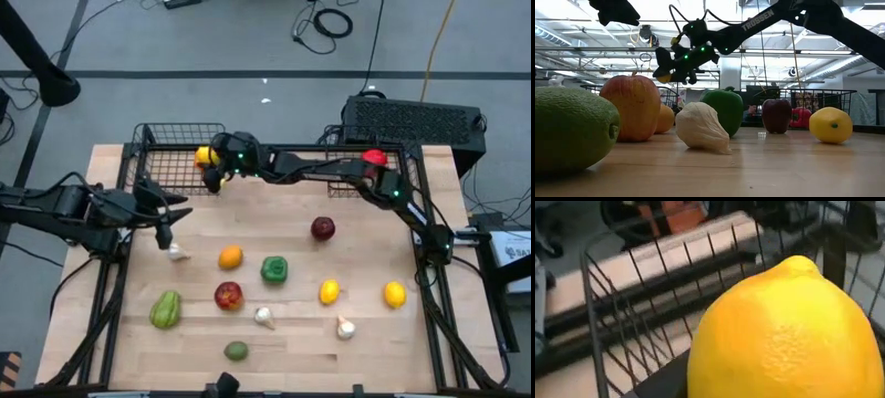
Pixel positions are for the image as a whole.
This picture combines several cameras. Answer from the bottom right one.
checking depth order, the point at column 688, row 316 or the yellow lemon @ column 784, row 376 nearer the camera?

the yellow lemon @ column 784, row 376

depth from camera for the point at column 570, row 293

~44.4 cm

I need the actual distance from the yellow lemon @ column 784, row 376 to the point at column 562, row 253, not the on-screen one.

~258.4 cm

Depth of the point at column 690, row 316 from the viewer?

~37.3 cm

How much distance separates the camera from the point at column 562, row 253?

~241.8 cm

